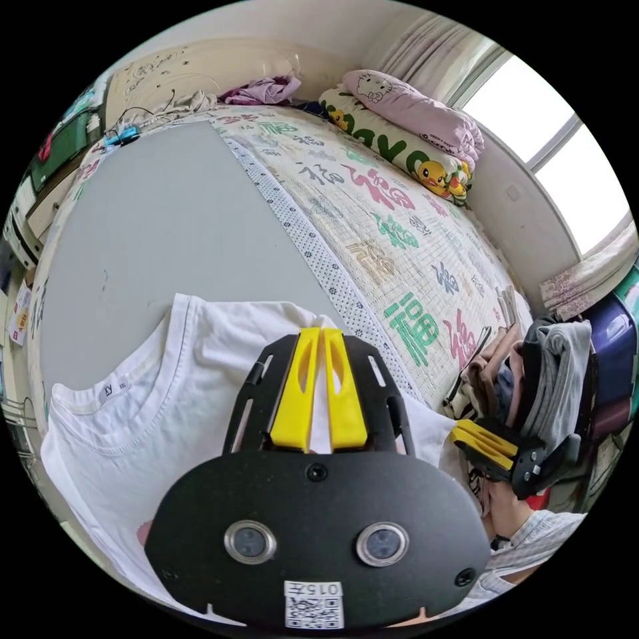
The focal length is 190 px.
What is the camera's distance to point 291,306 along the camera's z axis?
0.659 feet

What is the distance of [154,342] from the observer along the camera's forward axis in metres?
0.147

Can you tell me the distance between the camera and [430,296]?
1.056 feet

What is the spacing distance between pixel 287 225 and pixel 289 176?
180 mm

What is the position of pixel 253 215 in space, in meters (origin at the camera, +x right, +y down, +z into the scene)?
(-0.107, -0.170, 0.250)

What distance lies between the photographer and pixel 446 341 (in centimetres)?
30.0

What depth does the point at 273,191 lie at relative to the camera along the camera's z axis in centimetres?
28.6

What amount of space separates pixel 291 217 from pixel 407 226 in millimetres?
296

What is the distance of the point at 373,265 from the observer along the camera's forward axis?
29.8 centimetres

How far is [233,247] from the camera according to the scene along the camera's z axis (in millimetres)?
220

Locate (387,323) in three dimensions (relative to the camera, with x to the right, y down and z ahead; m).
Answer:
(0.097, -0.003, 0.266)

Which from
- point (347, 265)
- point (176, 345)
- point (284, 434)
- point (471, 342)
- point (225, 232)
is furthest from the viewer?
point (471, 342)

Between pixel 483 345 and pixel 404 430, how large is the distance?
41.3cm

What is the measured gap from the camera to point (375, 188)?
43.3 centimetres

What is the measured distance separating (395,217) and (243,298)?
40.4cm

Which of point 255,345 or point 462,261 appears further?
point 462,261

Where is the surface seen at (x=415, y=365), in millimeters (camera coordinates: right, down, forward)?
(142, 60, 259)

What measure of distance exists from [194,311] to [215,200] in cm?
21.5

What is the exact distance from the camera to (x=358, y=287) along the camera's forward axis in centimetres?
26.8

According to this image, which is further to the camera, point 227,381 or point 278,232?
point 278,232

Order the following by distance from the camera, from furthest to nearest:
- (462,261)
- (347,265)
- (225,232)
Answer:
1. (462,261)
2. (347,265)
3. (225,232)

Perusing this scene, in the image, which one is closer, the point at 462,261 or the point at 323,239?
the point at 323,239

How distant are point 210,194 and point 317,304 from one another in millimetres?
276
